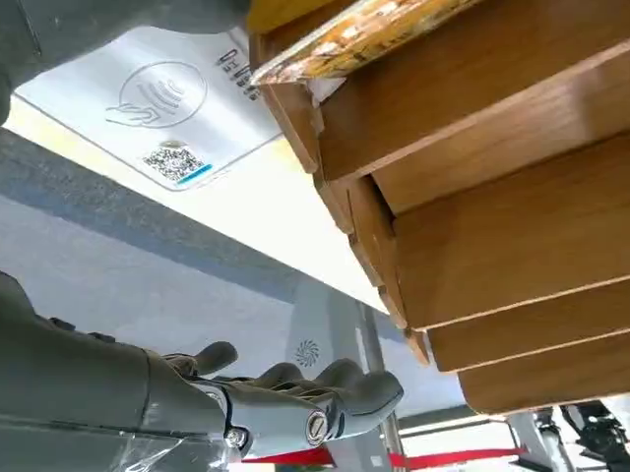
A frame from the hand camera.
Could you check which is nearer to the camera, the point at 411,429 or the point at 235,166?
the point at 235,166
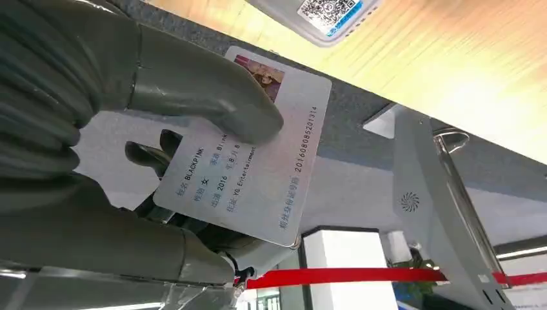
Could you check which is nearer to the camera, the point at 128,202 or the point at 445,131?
the point at 445,131
